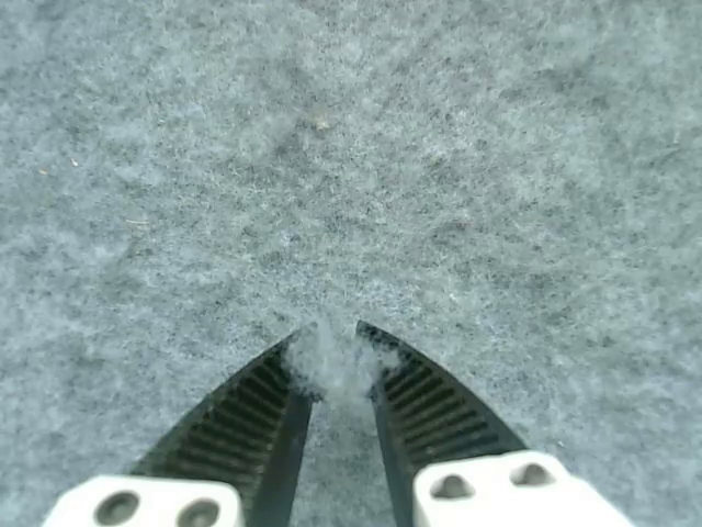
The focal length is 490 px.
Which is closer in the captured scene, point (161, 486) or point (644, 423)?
point (161, 486)

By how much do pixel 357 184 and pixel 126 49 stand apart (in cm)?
8.0

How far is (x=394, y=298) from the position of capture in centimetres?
13.6

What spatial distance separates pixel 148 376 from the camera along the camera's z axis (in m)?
0.138

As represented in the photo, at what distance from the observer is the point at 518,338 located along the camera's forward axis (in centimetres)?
13.3

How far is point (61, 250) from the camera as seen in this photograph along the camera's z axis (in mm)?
142

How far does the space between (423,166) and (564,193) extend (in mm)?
39

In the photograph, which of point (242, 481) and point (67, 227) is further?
point (67, 227)

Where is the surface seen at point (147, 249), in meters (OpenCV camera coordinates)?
(-0.058, -0.004, 0.141)

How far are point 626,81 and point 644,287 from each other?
58 millimetres

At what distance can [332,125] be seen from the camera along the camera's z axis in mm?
142

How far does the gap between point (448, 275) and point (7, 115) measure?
13.8 centimetres

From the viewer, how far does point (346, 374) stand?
0.400ft

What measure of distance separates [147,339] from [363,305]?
0.061m

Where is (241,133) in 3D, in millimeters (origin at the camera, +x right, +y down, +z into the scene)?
(-31, -38, 143)

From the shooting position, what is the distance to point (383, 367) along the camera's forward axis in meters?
0.116

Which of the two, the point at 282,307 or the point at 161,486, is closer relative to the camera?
the point at 161,486

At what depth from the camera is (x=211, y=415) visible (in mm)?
94

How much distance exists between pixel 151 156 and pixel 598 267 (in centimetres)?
12.9

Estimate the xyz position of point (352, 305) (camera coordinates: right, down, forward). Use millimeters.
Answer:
(0, 11, 137)

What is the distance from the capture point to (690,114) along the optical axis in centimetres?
13.8
